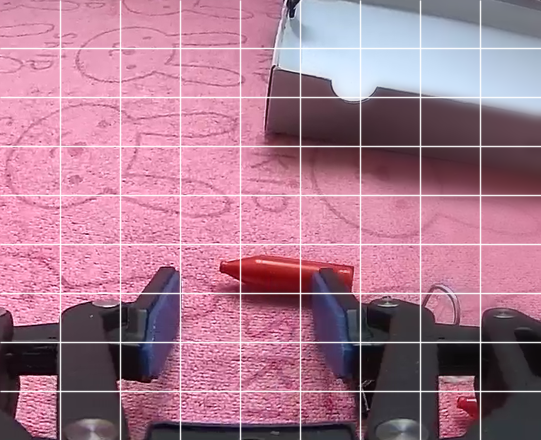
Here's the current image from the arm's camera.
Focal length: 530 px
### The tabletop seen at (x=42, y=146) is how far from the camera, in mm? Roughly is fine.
230

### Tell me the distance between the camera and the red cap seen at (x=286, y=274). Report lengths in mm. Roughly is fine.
174

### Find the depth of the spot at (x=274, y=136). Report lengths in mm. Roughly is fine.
254

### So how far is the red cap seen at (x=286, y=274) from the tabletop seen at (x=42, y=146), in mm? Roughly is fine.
136

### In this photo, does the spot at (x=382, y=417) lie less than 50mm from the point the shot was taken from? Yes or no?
No

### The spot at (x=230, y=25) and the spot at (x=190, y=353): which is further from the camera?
spot at (x=230, y=25)

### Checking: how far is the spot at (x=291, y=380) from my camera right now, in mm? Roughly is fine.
158

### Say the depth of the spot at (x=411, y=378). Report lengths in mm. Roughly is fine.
78

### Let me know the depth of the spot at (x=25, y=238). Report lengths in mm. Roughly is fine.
188

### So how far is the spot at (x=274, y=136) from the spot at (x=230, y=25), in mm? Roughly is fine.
139

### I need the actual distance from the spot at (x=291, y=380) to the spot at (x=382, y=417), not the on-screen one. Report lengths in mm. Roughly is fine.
93

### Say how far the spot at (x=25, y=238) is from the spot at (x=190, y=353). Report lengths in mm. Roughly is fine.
81

